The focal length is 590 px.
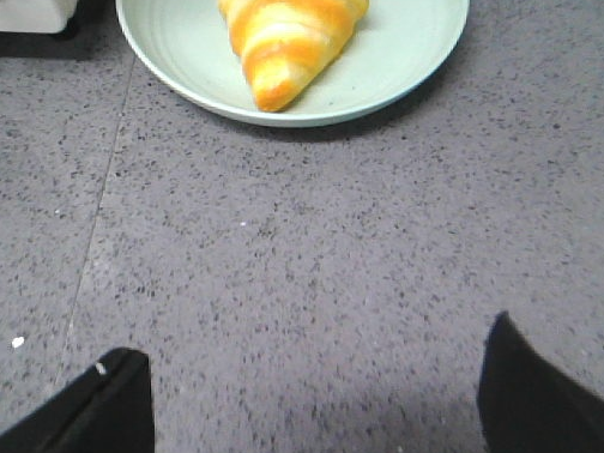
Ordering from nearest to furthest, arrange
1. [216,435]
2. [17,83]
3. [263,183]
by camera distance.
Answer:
[216,435] < [263,183] < [17,83]

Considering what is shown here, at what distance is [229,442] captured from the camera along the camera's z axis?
0.245 m

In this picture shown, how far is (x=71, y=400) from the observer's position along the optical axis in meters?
0.091

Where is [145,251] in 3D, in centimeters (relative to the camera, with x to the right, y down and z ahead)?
(-7.6, 1.2, 28.5)

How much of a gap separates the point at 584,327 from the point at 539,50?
0.169 metres

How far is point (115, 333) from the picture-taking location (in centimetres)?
26.6

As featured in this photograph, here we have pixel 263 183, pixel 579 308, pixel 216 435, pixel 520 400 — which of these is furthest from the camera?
pixel 263 183

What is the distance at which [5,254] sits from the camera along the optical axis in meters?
0.284

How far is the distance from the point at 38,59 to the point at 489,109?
0.845 feet

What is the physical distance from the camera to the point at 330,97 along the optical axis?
323mm

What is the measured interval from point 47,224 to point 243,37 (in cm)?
13.8

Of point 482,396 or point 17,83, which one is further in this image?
point 17,83

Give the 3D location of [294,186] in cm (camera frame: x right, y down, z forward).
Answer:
(-0.4, -2.1, 30.3)

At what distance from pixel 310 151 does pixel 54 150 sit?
135mm

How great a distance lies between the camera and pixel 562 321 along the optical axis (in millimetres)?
270

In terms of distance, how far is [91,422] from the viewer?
0.089 metres

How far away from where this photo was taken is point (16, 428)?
0.084 metres

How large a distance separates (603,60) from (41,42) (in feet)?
1.075

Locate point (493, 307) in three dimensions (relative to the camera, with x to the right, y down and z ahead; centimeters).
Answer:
(8.8, 3.7, 27.3)

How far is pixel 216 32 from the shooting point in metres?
0.347

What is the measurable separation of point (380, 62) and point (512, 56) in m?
0.079

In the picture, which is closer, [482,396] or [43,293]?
[482,396]

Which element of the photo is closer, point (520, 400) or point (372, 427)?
point (520, 400)
